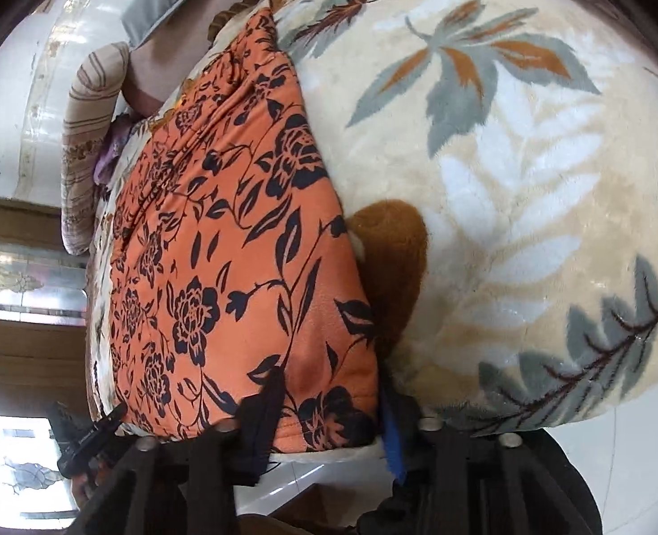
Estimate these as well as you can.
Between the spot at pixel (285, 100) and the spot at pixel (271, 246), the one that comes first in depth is the spot at pixel (271, 246).
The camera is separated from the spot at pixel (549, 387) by 7.3 cm.
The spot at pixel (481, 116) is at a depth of 10.6 cm.
